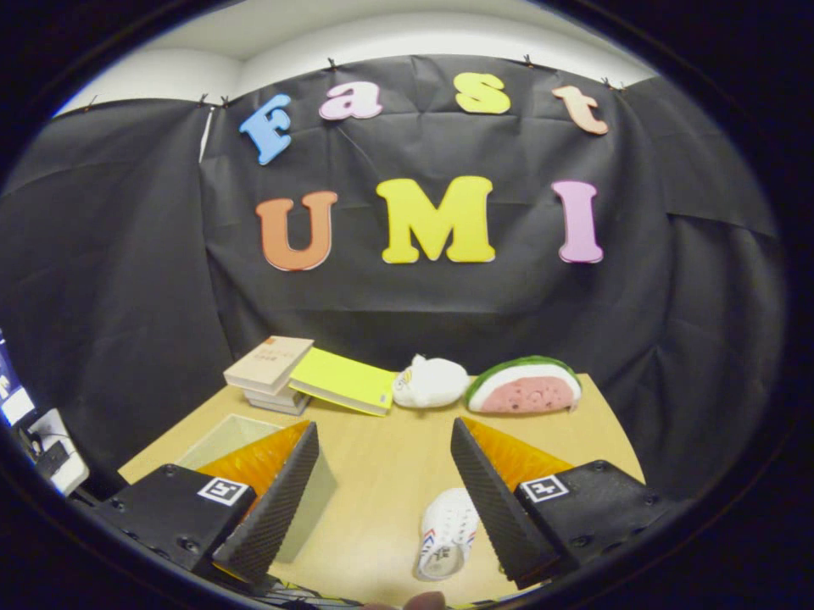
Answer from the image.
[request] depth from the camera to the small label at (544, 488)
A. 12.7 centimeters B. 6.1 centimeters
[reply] B. 6.1 centimeters
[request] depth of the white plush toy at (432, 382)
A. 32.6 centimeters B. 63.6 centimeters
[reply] B. 63.6 centimeters
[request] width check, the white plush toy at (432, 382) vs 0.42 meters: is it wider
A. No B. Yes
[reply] A. No
